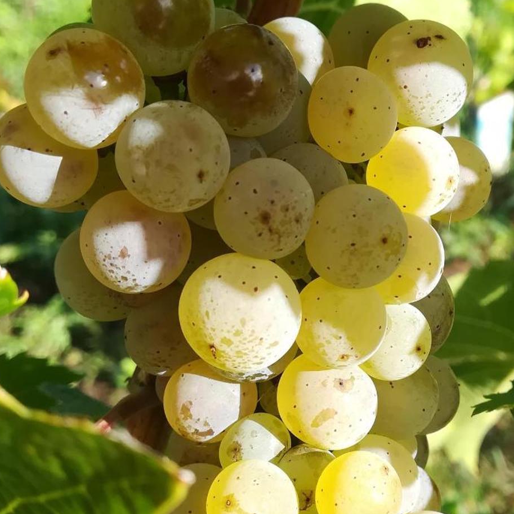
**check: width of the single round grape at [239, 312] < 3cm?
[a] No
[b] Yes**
b

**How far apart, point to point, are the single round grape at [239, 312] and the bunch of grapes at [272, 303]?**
0.5cm

